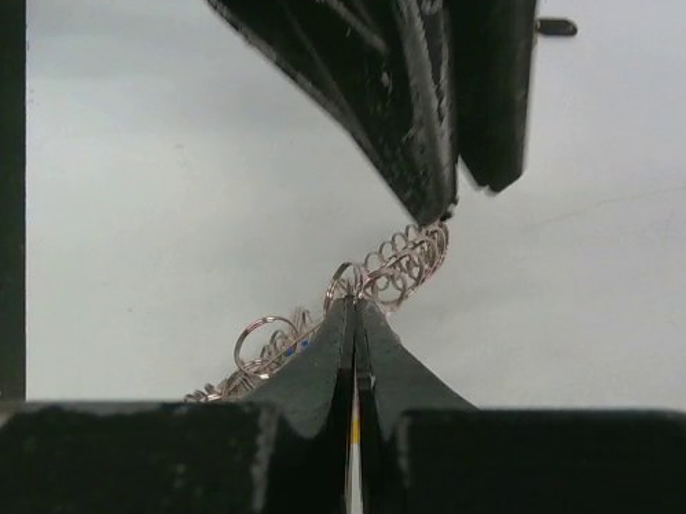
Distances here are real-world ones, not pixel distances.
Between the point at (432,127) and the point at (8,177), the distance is 0.34m.
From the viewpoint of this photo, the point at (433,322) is 0.37m away.
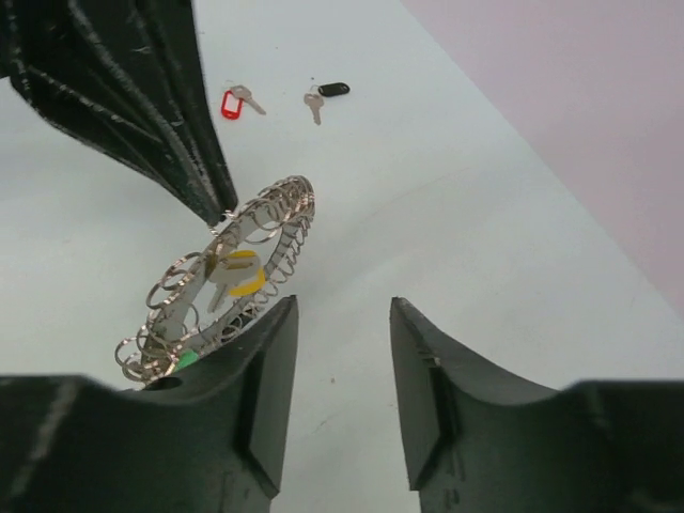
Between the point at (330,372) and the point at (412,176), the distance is 0.27m.
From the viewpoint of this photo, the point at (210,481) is 0.06m away.
